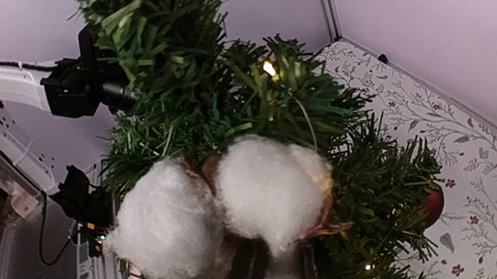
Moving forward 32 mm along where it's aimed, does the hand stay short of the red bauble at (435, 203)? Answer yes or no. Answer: Yes
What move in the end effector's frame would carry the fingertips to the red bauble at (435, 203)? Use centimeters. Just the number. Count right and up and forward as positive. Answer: +11.5, -6.3, +7.4
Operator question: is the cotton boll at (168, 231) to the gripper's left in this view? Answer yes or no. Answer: Yes
